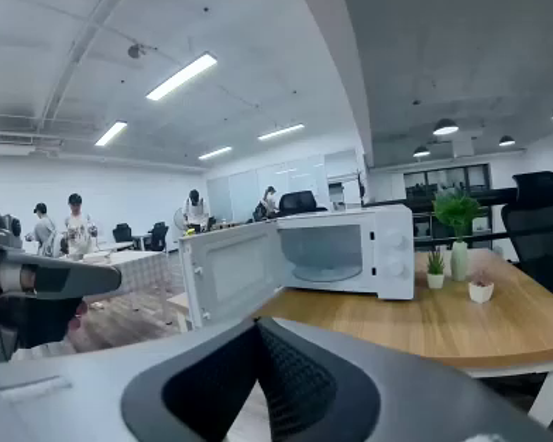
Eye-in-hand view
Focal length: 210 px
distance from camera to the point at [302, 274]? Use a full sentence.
The distance between the lens and the point at [302, 274] is 73.6 centimeters.

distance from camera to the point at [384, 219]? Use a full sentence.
The distance between the lens and the point at [384, 219] is 52.2 centimeters.

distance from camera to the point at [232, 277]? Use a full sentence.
The distance between the lens and the point at [232, 277] is 53.9 centimeters.

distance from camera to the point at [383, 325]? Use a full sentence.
The distance between the lens and the point at [383, 325] is 44.2 centimeters.

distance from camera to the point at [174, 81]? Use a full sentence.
The distance between the lens and the point at [174, 81] is 218.0 centimeters.

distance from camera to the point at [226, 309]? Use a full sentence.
The distance between the lens and the point at [226, 309] is 50.0 centimeters.

